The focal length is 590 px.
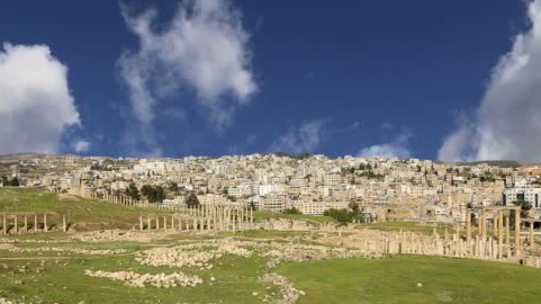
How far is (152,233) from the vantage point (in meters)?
76.9

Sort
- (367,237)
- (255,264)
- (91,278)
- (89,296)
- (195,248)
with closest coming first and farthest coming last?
(89,296)
(91,278)
(255,264)
(195,248)
(367,237)

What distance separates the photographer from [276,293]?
30.8 meters

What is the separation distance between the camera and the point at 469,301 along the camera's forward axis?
31.3 meters

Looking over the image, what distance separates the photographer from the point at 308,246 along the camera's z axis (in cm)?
5897

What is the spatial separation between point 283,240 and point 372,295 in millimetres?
36494

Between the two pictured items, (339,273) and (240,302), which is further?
(339,273)

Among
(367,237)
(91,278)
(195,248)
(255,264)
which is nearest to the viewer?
(91,278)

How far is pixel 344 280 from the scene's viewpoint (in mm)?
35678

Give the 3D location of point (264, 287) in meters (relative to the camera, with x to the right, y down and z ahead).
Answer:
(-0.31, 7.32, 32.13)

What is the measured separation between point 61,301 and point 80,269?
12.5m

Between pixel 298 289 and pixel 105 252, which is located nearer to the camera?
pixel 298 289

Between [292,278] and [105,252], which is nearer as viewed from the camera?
[292,278]

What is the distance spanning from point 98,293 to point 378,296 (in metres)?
14.4

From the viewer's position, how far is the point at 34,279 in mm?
31758

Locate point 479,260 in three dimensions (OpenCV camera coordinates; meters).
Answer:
(17.71, 9.20, 51.13)

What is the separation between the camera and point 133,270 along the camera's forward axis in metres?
37.6

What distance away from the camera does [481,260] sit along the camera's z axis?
5164 centimetres

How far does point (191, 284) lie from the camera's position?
32.8 metres

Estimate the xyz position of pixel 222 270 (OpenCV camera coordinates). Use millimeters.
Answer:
(-3221, 7880, 39342)

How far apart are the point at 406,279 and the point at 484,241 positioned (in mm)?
28693

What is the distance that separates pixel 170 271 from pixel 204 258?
5.48 m

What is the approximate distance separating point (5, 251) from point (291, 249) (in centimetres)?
2512
